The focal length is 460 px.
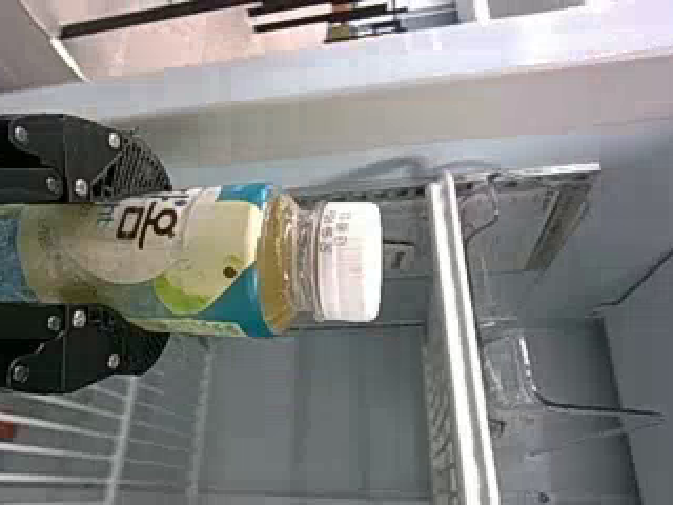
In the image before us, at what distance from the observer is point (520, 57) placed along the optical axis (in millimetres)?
226

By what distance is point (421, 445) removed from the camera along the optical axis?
1.724 ft

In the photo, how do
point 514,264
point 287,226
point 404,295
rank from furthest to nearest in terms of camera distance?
point 404,295, point 514,264, point 287,226

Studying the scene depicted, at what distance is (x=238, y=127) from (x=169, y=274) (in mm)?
151

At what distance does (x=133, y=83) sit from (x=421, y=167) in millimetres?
183

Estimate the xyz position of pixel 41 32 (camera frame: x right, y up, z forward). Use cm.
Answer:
(-68.9, 51.3, 101.9)

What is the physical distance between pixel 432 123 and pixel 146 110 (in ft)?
0.53

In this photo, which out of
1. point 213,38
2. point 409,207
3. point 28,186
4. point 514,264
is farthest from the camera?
point 213,38

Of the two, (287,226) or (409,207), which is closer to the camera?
(287,226)

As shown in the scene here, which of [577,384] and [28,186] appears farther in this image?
[577,384]

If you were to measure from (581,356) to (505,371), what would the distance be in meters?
0.36

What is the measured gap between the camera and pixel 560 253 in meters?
0.39

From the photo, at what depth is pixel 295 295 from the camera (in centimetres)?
14.0

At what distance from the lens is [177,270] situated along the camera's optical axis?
132 millimetres

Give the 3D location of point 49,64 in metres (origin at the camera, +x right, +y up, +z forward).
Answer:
(-0.717, 0.471, 1.095)

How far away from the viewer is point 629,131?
0.26 metres

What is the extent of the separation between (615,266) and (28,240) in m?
0.44

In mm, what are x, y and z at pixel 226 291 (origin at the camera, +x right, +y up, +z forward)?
(-32, -11, 129)

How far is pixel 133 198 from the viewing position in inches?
5.67

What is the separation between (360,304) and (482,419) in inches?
4.07

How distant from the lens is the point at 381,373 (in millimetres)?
565

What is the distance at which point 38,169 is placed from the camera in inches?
4.64

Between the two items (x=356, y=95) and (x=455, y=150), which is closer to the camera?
(x=356, y=95)
